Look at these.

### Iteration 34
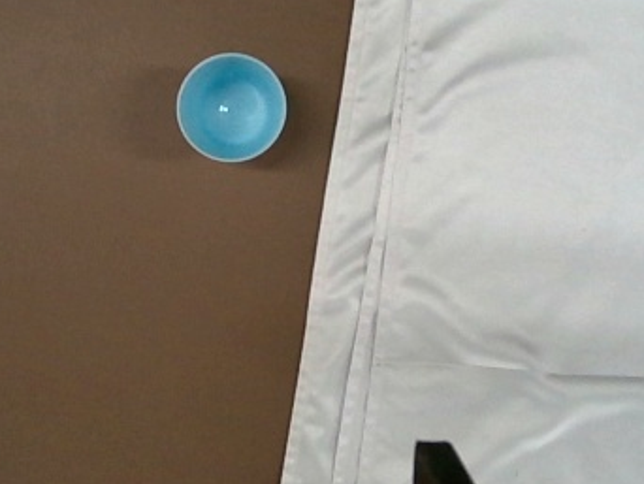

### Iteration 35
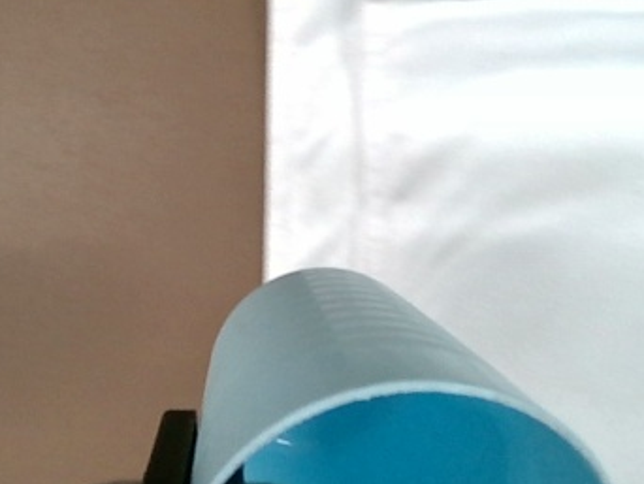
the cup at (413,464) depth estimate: 19.8 cm.
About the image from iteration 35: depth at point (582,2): 35.9 cm.
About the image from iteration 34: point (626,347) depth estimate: 64.0 cm.
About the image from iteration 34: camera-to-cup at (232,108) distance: 57.7 cm.
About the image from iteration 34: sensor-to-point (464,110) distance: 60.2 cm.
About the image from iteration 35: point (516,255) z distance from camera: 37.0 cm.
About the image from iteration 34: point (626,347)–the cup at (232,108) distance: 38.2 cm.
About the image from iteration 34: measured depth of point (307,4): 58.2 cm.
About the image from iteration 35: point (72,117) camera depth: 34.0 cm.
